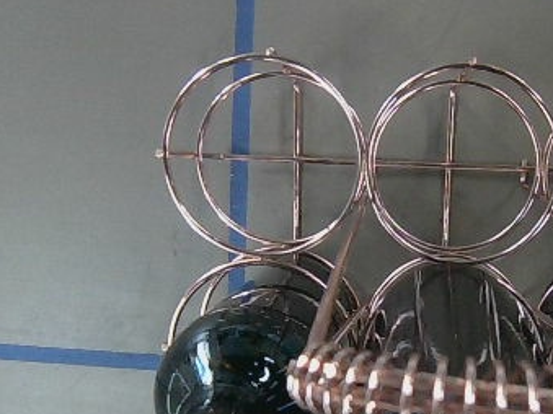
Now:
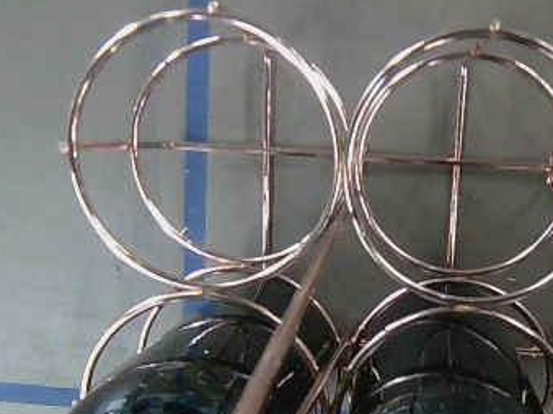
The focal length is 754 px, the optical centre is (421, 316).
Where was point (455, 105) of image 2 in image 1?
[446, 121]
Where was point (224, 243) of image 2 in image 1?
[262, 231]
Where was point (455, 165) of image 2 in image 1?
[447, 168]
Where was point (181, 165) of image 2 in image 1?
[228, 172]
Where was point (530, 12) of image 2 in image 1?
[504, 47]
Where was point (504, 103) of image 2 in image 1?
[485, 119]
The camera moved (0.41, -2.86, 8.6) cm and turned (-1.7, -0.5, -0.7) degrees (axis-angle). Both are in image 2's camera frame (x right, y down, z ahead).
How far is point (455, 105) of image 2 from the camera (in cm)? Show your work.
Match in image 1: (446, 121)
Lens distortion: small
Without the rotation = (446, 121) rotated by (1.7, 0.5, 0.7) degrees = (455, 97)
Parallax in y = 97 − 105 = -8 px, too small to triangulate
Depth ≈ 34.4 cm
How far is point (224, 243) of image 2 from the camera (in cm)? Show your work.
Match in image 1: (262, 231)
Lens distortion: small
Without the rotation = (262, 231) rotated by (1.7, 0.5, 0.7) degrees = (269, 207)
Parallax in x = 269 − 224 = 45 px
Pixels from centre = 269 − 421 = -152 px
Depth = (focal length × move right − pixels from centre × move ahead) ÷ parallax = (754 × 0.41 − (-152) × 8.6) ÷ 45 = (309.14 − (-1307.2)) ÷ 45 = 1616.34 ÷ 45 = 35.9 cm
